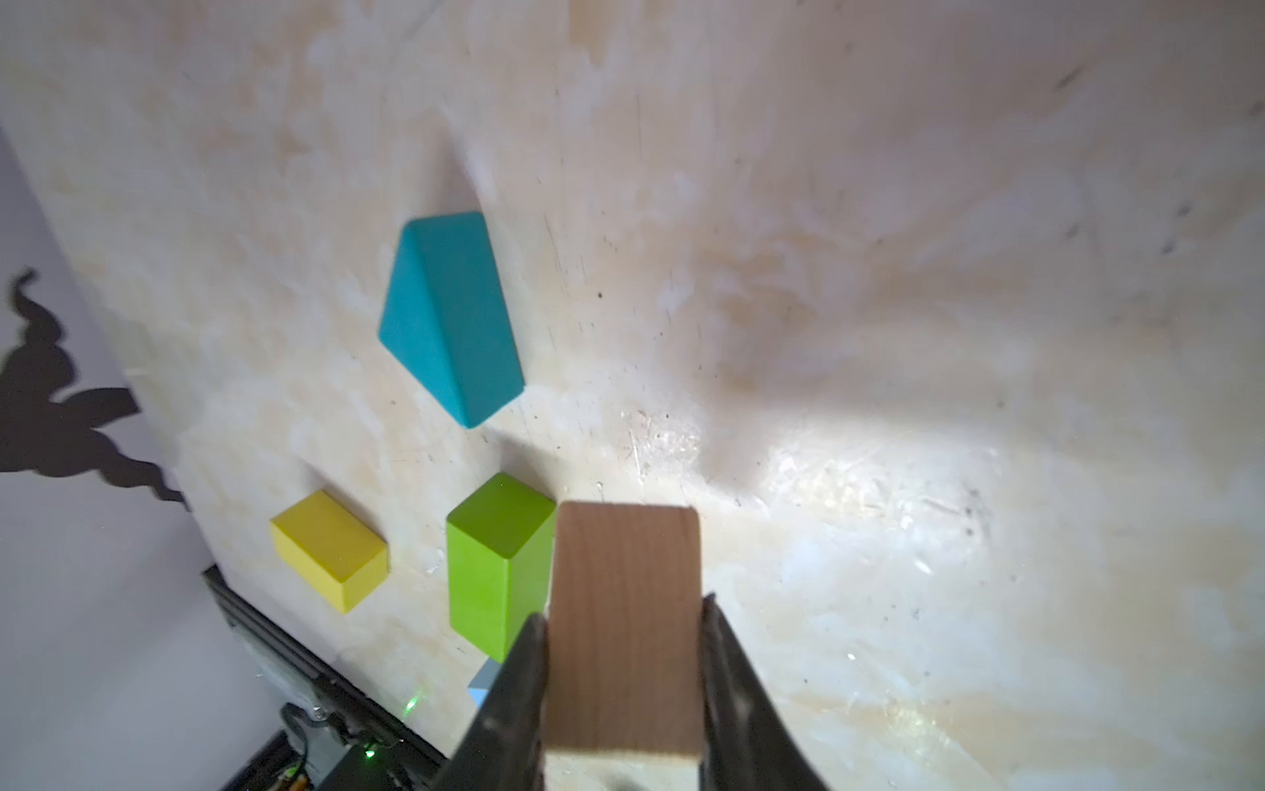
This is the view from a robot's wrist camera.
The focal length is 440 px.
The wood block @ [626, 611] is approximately 2.8 cm in width.
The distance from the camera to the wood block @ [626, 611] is 8.4 cm.
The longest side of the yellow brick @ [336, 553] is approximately 6.5 cm.
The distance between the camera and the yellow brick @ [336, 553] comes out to 24.3 cm.
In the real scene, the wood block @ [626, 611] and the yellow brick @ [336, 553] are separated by 22.7 cm, point to point.
